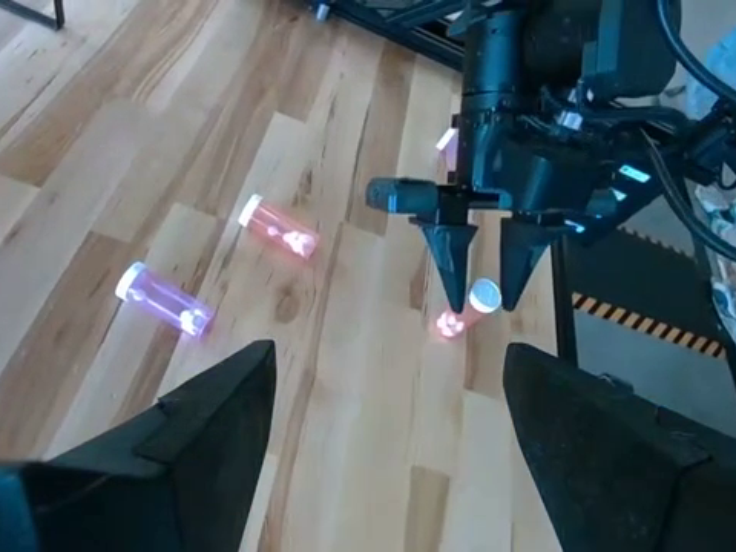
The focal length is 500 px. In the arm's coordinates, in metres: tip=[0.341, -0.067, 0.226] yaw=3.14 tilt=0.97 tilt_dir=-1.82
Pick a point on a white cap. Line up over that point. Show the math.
White cap: at (485, 292)
Where the gripper would land: (235, 517)
Offset right in the image ≈ 0.160 m
Offset up in the image ≈ 0.158 m
Image right, in the arm's axes = (cos(yaw), sin(yaw)) = (cos(3.14), sin(3.14)) = (-1.000, 0.002)
Image up, in the arm's axes = (-sin(yaw), cos(yaw)) = (-0.002, -1.000)
Move = offset right × image right + offset up × image up = 0.160 × (-1.000, 0.002) + 0.158 × (-0.002, -1.000) = (-0.160, -0.158) m
New position = tip + move = (0.341, -0.067) + (-0.160, -0.158) = (0.181, -0.225) m
Length of the move = √((-0.160)² + (-0.158)²) = 0.225 m
Lined up before moving (within 0.02 m)? 0.225 ≥ 0.02, so no
